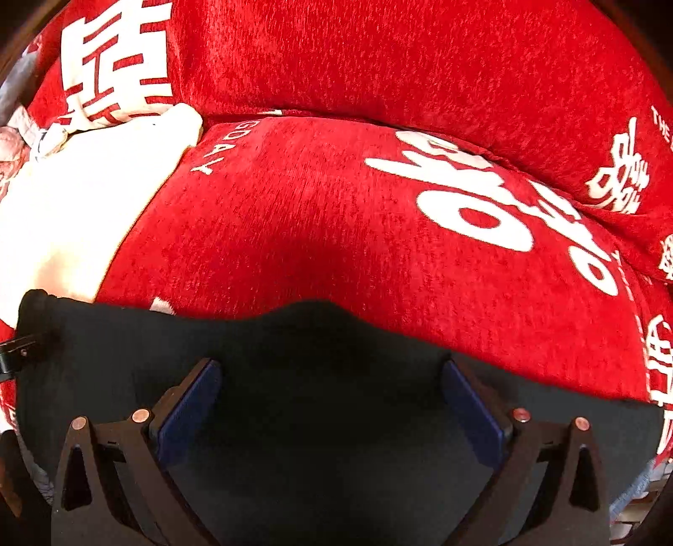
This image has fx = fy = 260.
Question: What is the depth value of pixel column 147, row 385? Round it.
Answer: Along the camera's viewing axis, pixel column 147, row 385 is 10 centimeters out.

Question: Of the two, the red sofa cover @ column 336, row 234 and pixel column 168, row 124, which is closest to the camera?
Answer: Looking at the red sofa cover @ column 336, row 234 and pixel column 168, row 124, what sits nearer the lens is the red sofa cover @ column 336, row 234.

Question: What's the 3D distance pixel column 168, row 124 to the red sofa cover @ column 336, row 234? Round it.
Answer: A straight line from pixel column 168, row 124 to the red sofa cover @ column 336, row 234 would be 29 centimeters long.

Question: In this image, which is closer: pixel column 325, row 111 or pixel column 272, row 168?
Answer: Looking at pixel column 325, row 111 and pixel column 272, row 168, what sits nearer the lens is pixel column 272, row 168.

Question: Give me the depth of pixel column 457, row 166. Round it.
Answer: The camera sees pixel column 457, row 166 at a depth of 24 centimeters.

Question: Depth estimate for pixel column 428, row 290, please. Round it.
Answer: In this image, the depth of pixel column 428, row 290 is roughly 15 centimeters.

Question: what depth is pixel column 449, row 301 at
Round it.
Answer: Pixel column 449, row 301 is at a depth of 14 centimeters.

